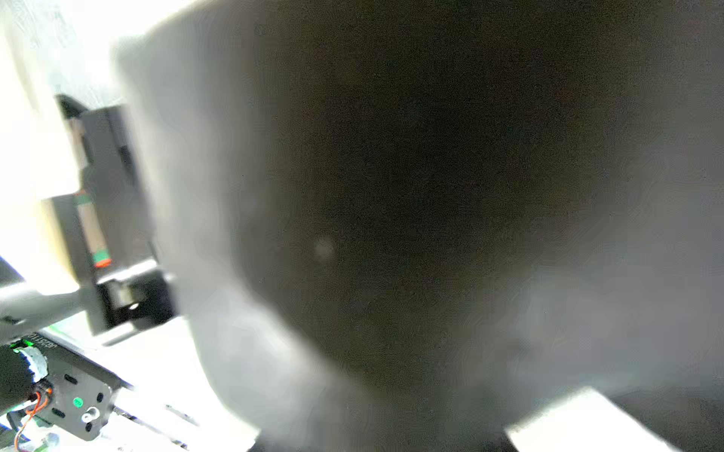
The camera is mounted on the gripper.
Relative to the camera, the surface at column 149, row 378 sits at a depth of 272 millimeters.
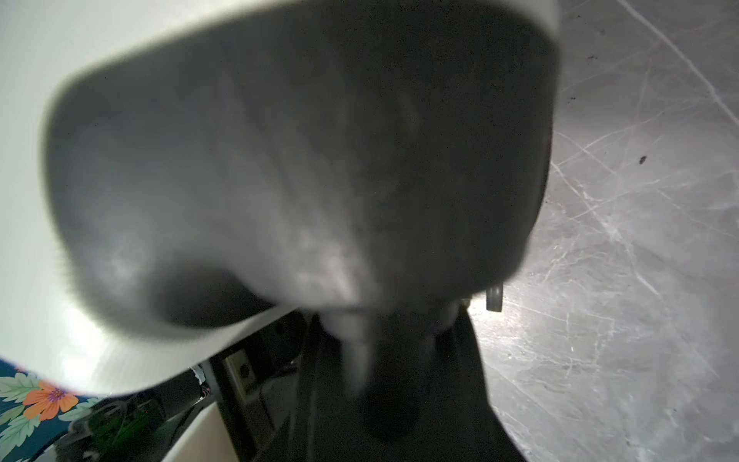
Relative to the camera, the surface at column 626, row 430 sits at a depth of 225 millimeters.
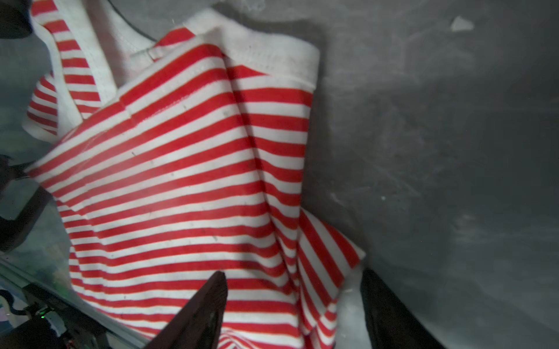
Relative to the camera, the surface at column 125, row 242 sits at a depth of 136 millimeters.
